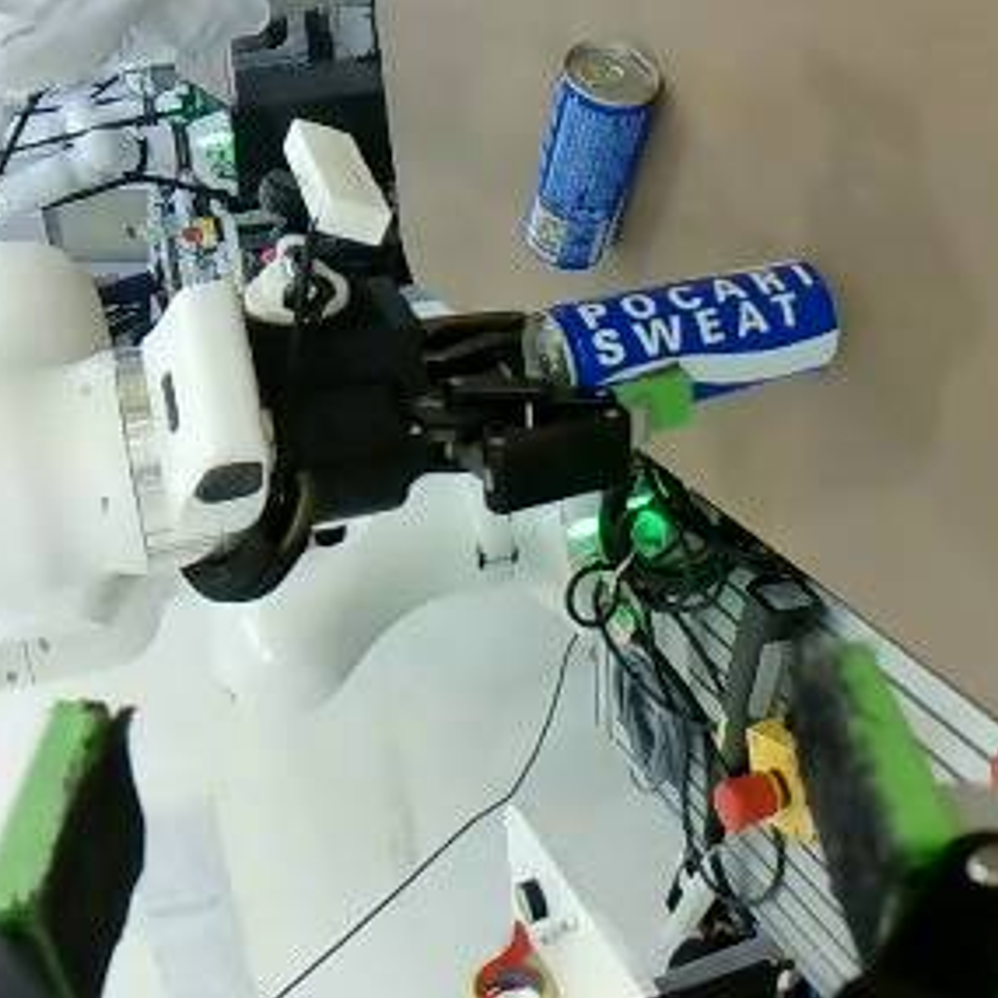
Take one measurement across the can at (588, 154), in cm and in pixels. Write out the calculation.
Actual size ~ 5.1 cm
Edge pixels: (544, 143), (635, 166)
Size in pixels = sqrt((635 - 544)**2 + (166 - 143)**2) = 94 px
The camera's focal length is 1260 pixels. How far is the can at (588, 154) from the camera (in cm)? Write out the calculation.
Distance = focal length * actual size / size in pixels = 1260 * 5.1 / 94 = 68.4 cm
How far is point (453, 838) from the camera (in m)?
2.35
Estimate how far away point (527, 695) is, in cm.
235.8
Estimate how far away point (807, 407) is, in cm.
57.9
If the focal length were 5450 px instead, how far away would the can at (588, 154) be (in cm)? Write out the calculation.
Distance = focal length * actual size / size in pixels = 5450 * 5.1 / 94 = 295.7 cm
